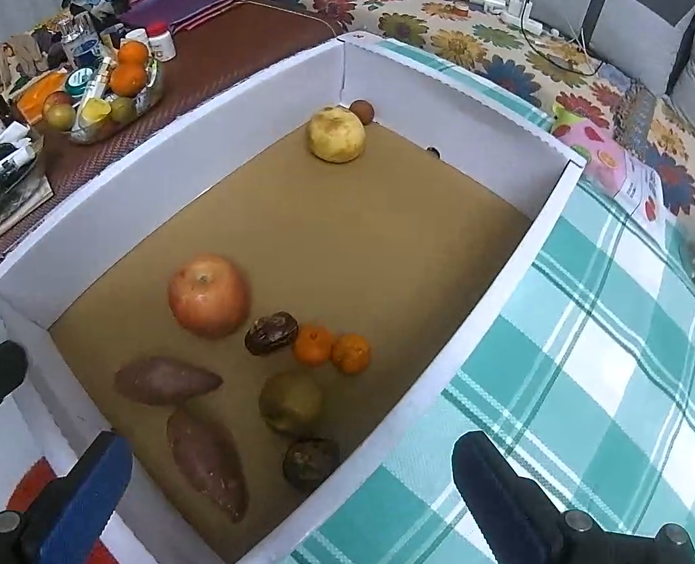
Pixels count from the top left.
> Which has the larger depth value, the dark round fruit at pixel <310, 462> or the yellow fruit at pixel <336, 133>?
the yellow fruit
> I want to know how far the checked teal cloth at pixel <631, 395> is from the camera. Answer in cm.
about 33.0 centimeters
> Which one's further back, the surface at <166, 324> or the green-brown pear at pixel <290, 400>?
the surface at <166, 324>
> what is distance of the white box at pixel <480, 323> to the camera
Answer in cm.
about 24.7 centimeters
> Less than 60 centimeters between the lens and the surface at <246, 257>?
yes
